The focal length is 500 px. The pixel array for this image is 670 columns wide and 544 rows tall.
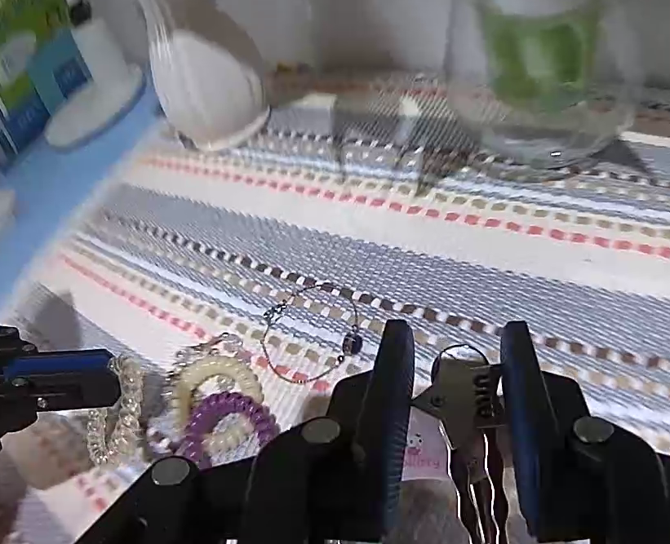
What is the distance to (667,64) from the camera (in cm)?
28.1

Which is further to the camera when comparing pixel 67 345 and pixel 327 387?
pixel 67 345

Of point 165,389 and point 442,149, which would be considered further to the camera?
point 442,149

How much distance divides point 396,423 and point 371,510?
0.019 metres

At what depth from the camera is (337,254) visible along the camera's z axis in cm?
31.0

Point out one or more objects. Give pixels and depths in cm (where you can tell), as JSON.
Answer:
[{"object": "clear coil", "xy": [110, 425]}, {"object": "silver key", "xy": [481, 463], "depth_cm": 11.4}, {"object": "striped cloth", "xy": [623, 236], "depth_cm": 24.8}, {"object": "small pink tag", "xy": [423, 453]}, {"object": "thin chain bracelet", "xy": [310, 329]}, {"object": "purple coil", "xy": [223, 420], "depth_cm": 26.0}]

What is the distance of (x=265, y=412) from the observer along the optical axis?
0.818 ft

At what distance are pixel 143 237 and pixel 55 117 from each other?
14.95 inches

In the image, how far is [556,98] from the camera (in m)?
0.260

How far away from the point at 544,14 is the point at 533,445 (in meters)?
0.227

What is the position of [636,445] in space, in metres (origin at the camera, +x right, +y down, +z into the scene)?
(0.047, 0.030, 0.068)

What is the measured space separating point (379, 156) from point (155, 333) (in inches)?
7.87

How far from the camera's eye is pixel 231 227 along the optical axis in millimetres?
357

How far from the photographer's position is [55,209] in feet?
1.547

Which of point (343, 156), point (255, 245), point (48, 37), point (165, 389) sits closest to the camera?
point (165, 389)

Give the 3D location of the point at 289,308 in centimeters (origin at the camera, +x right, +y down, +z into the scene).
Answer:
(-2.7, 2.2, 29.5)

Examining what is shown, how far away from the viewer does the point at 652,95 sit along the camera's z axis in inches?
11.81

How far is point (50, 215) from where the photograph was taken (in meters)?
0.468
